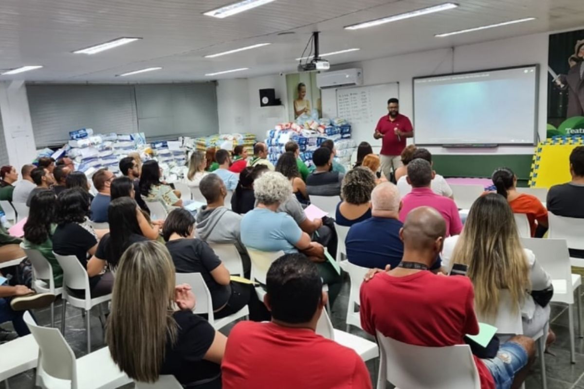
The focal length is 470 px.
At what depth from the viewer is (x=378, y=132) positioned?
27.2 ft

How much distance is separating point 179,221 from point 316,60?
421 cm

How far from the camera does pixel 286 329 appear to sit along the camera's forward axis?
4.55 ft

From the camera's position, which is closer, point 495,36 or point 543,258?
point 543,258

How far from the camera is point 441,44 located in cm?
803

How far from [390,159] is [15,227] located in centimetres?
604

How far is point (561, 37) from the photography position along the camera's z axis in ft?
23.7

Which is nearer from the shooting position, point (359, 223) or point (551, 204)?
point (359, 223)

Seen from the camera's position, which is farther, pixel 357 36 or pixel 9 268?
pixel 357 36

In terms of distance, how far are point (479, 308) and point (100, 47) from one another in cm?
551

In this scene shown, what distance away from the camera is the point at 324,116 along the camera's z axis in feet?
36.8

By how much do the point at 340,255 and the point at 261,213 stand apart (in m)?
1.23

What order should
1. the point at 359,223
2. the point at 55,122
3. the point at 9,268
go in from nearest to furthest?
the point at 359,223 < the point at 9,268 < the point at 55,122

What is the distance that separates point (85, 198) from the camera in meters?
3.51

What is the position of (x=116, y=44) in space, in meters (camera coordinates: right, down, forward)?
(-2.16, -1.84, 5.73)

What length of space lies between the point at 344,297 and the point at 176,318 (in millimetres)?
2764

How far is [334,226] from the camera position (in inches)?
158

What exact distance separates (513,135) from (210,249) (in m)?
6.94

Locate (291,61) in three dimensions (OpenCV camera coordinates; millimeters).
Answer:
(-14, -2580, 8992)

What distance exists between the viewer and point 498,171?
3.55 metres

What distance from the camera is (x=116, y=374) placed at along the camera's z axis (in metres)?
2.18

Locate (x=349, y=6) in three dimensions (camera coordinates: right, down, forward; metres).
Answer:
(0.54, -1.80, 4.43)

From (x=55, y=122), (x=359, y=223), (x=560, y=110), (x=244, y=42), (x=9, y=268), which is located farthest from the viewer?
(x=55, y=122)
